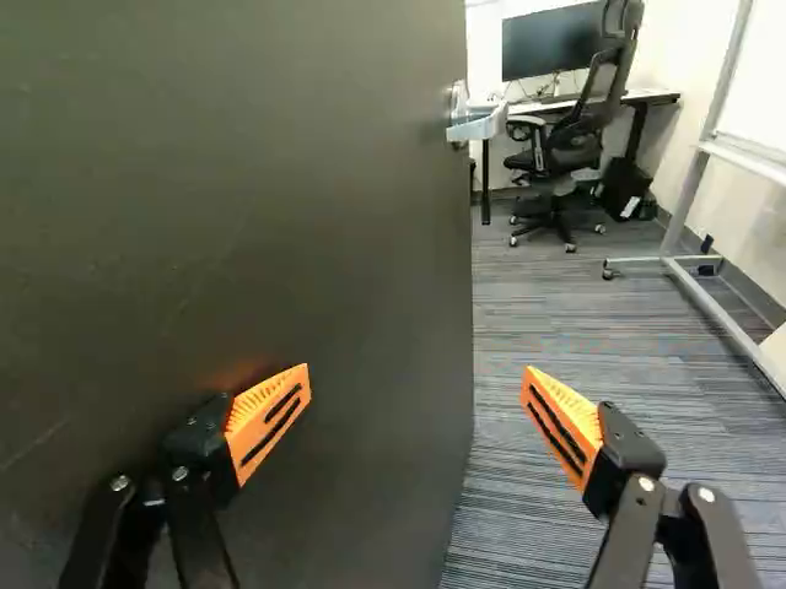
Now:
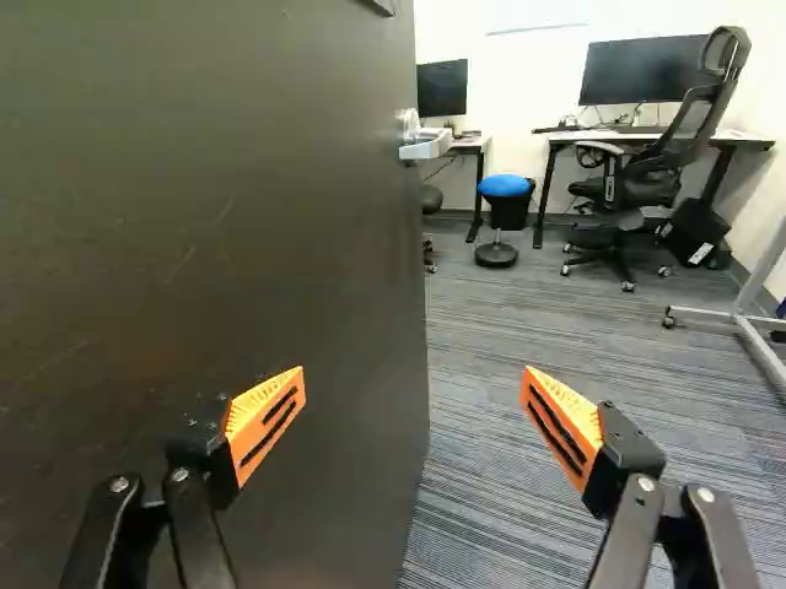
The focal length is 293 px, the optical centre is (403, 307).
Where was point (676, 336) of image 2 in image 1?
[616, 286]
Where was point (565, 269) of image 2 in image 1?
[513, 240]
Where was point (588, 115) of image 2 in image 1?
[513, 90]
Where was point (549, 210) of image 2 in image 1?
[492, 186]
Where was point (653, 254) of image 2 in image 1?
[590, 214]
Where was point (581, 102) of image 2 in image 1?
[505, 78]
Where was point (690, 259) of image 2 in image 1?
[622, 213]
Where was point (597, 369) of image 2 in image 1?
[551, 327]
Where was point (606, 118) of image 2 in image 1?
[529, 91]
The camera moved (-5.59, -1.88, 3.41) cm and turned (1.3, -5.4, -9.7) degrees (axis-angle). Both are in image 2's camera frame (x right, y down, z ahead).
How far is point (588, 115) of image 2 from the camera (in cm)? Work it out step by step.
Match in image 1: (513, 90)
Lens distortion: small
Corrected for the turn = (513, 90) rotated by (-1.3, 5.4, 9.7) degrees = (580, 115)
Disparity in x = 580 − 588 = -8 px, too small to triangulate
Estimated depth ≈ 220.1 cm
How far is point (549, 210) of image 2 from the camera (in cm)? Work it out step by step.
Match in image 1: (492, 186)
Lens distortion: small
Corrected for the turn = (492, 186) rotated by (-1.3, 5.4, 9.7) degrees = (542, 209)
Disparity in x = 542 − 549 = -7 px, too small to triangulate
Estimated depth ≈ 269.1 cm
